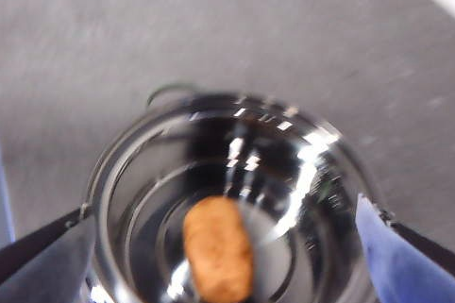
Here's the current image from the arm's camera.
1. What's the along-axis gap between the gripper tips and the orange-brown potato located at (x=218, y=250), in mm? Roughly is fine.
208 mm
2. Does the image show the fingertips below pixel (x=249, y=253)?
no
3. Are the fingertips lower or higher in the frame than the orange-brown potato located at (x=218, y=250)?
higher
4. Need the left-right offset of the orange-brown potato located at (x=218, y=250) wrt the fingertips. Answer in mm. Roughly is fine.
left: 10 mm
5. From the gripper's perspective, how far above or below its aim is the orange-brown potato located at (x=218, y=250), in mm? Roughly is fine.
down: 166 mm
